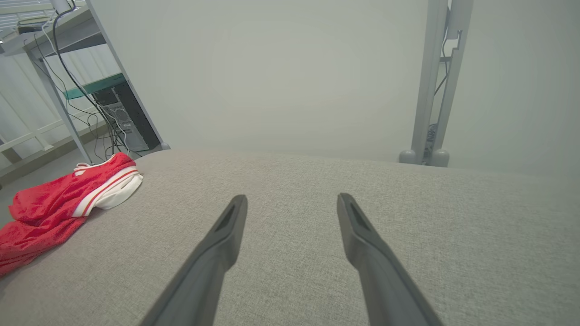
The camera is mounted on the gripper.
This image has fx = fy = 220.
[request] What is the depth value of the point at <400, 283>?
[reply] 63 mm
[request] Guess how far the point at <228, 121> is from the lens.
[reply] 772 mm
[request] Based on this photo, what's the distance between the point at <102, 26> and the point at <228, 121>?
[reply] 544 mm
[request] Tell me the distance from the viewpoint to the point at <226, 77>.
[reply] 671 mm
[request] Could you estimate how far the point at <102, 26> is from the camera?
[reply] 733 mm
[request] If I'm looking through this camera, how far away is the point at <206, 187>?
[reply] 360 mm
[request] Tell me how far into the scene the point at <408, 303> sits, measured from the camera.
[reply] 58 mm
